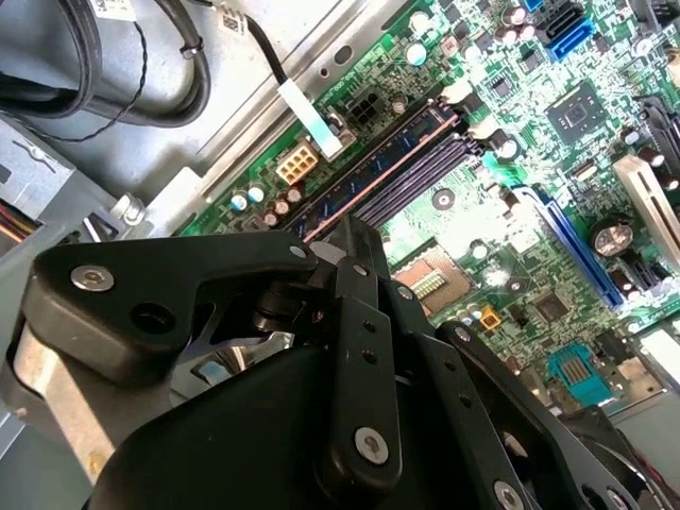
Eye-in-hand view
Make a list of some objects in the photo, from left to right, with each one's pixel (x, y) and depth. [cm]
- black cable: [80, 17], 15.4 cm
- black cable: [193, 103], 20.1 cm
- black cable: [256, 31], 17.7 cm
- green motherboard: [551, 119], 19.8 cm

